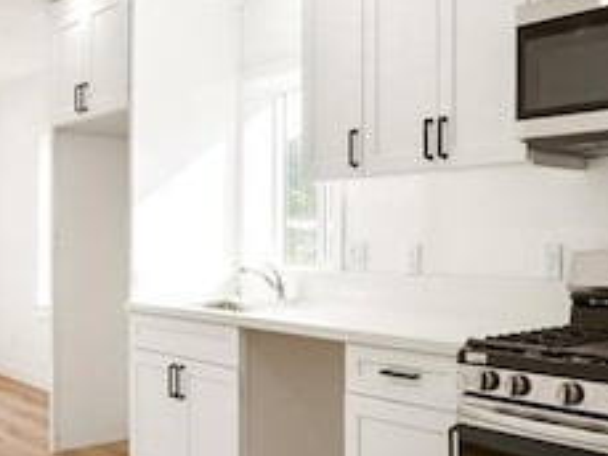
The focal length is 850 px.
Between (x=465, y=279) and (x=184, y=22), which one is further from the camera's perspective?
(x=184, y=22)

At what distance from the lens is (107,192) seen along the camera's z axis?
518 centimetres

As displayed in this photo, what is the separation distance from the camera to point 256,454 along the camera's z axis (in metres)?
3.48

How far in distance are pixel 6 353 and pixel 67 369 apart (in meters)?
2.93

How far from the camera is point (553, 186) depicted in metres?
2.93

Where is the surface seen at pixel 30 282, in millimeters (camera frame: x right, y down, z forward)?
(-2230, 444, 7219)

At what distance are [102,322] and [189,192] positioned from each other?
120 centimetres

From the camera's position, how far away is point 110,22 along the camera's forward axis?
4.40 meters

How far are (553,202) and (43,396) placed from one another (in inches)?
194

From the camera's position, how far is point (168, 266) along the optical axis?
428 cm

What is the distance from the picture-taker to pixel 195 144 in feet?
14.3

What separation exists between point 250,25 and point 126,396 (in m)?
2.36

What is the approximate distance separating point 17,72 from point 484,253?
17.1ft

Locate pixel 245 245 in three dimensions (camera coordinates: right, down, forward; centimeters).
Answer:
(-29, 9, 450)

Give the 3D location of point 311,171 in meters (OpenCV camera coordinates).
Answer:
(0.04, -0.23, 3.47)

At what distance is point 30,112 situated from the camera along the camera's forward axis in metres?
7.26

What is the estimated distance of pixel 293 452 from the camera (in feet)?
11.8

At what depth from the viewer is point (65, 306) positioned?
4.94 metres

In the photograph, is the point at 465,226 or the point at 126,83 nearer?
the point at 465,226

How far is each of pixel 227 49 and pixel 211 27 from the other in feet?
0.44
